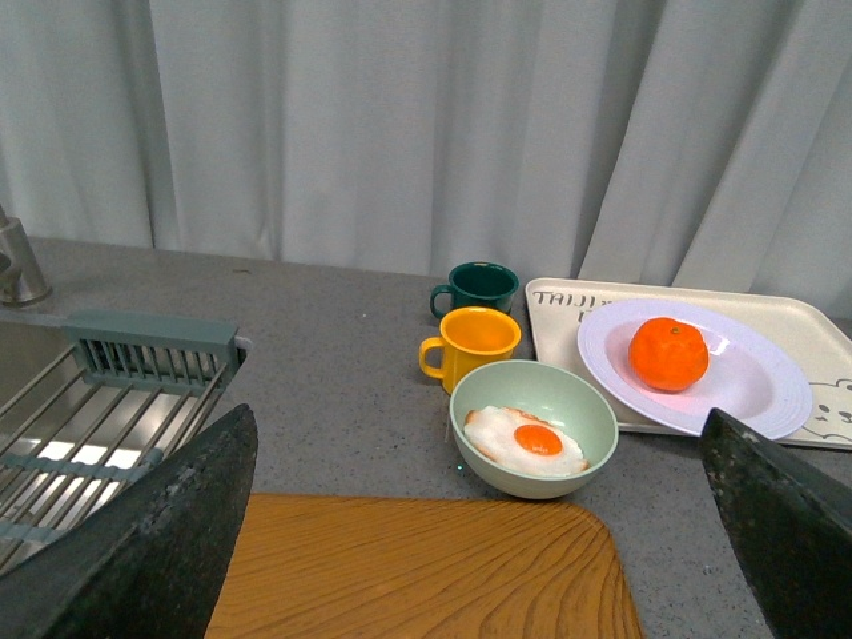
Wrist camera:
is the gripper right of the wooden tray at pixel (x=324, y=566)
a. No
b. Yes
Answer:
b
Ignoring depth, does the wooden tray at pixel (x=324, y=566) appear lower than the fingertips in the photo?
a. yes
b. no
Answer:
a
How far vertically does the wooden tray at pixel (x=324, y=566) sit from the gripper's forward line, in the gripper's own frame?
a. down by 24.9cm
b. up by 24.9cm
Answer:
a
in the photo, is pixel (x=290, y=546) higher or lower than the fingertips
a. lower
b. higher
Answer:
a
